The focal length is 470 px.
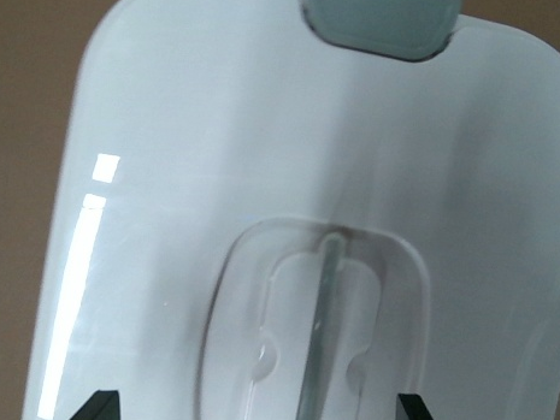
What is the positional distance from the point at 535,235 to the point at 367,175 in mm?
86

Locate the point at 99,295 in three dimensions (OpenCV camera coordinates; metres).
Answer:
(-0.080, 0.038, 0.208)

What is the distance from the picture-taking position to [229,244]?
20.9cm

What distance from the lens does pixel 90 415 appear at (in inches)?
5.15

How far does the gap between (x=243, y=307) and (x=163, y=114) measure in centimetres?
9.2

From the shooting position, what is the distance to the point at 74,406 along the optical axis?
0.209 metres

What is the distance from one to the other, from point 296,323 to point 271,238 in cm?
4.1

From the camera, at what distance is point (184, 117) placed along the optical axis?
0.674 feet

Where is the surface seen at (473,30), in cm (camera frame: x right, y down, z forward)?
(8.8, -8.1, 21.1)

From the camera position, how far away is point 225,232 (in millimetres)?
209

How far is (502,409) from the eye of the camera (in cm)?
22.0

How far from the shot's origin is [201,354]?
0.212 meters

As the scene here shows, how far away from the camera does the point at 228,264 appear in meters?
0.210
